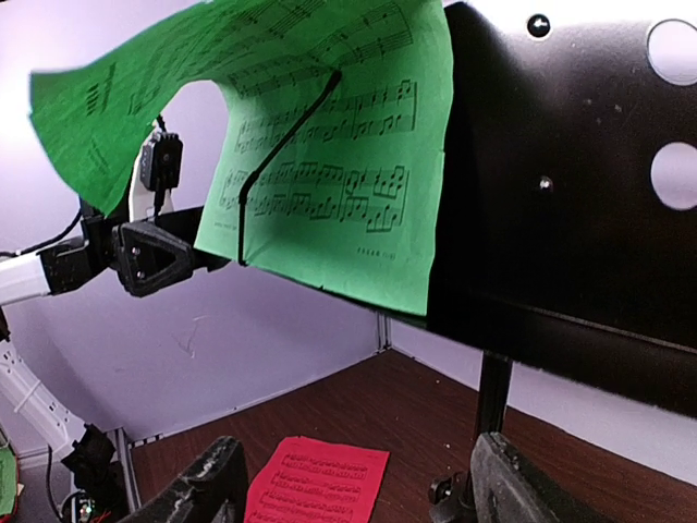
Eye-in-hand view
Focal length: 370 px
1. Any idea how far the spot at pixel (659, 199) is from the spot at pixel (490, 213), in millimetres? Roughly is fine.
Around 70 mm
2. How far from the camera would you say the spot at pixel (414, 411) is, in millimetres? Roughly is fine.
Around 711 mm
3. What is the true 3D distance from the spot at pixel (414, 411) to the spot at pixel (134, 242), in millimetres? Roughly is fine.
Around 625 mm
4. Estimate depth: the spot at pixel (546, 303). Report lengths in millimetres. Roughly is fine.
Around 137 mm
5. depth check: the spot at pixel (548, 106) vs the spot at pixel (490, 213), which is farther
The spot at pixel (490, 213)
